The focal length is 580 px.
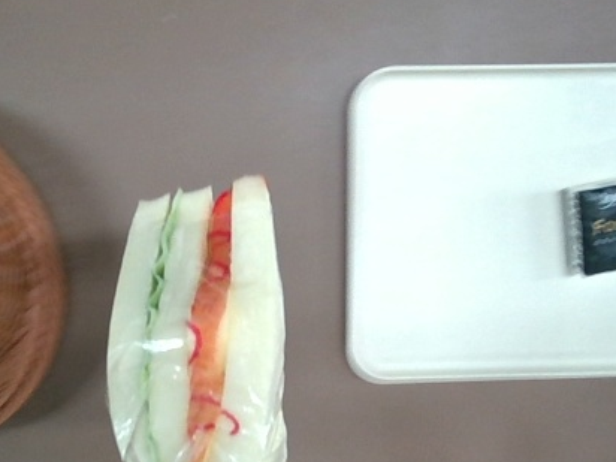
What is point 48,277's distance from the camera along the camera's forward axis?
0.43 m

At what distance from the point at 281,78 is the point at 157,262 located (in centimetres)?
34.3

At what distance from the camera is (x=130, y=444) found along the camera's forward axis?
133 mm

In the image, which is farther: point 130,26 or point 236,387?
point 130,26

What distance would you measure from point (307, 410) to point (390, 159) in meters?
0.23

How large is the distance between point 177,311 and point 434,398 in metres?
0.43

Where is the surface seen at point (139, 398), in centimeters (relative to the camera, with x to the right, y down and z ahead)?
(-4.2, 4.1, 13.8)

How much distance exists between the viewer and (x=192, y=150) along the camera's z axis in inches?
18.92

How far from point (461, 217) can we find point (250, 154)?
0.19 metres

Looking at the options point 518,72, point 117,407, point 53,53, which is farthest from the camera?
point 518,72

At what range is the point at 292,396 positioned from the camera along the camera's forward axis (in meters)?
0.52

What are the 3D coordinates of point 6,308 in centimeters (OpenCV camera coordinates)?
(-25.4, 6.5, 46.7)

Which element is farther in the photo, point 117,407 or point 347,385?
point 347,385

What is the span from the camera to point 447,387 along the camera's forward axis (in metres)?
0.53

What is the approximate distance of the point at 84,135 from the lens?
47.2 centimetres

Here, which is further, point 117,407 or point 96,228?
point 96,228

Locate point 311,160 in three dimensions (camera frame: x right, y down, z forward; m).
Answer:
(0.002, -0.058, 0.490)

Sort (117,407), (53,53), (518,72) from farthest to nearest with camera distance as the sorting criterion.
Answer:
(518,72) > (53,53) > (117,407)

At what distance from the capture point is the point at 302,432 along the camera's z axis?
524 millimetres

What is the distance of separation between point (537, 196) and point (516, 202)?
18 millimetres

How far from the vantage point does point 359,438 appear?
52.9 cm

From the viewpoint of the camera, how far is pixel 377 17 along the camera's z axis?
0.48 m

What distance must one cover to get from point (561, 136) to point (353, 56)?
0.18 metres
